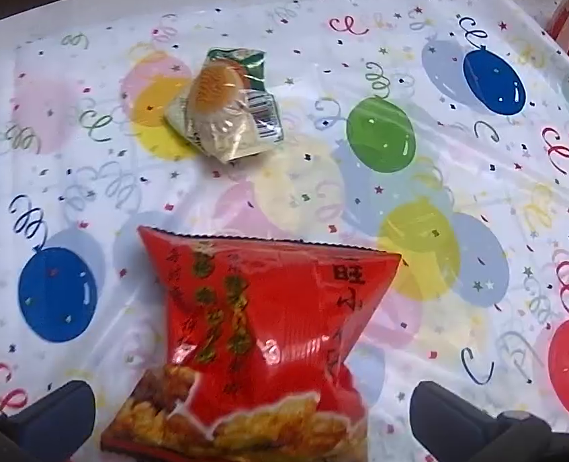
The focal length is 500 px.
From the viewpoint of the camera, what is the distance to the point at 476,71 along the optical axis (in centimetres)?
28.7

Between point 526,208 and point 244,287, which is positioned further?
point 526,208

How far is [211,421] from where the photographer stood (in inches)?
5.88

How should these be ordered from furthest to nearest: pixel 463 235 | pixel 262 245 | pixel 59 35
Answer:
1. pixel 59 35
2. pixel 463 235
3. pixel 262 245

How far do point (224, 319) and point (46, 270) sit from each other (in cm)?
10.4

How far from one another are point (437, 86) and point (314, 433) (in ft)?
0.688

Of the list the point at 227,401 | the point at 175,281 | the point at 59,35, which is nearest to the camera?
the point at 227,401

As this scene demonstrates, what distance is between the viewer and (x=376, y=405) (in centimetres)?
20.3

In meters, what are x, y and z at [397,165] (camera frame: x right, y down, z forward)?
(0.058, -0.034, 0.252)

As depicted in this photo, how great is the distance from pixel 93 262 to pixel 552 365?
22.7cm

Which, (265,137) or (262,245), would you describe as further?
(265,137)

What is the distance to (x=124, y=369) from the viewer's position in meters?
0.198

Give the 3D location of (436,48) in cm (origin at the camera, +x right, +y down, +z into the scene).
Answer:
(9.6, -11.5, 29.1)

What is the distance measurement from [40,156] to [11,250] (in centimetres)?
5.2

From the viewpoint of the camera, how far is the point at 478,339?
0.220 meters

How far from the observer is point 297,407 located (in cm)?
15.4

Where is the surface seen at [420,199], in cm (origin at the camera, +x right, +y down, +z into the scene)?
(6.8, -1.6, 24.5)

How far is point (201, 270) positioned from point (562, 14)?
0.976 ft

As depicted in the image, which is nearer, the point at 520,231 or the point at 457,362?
the point at 457,362

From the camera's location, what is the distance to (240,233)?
22.8cm

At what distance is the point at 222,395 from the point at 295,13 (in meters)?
0.234

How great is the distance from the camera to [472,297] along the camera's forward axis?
0.747ft

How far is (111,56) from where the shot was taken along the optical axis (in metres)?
0.264
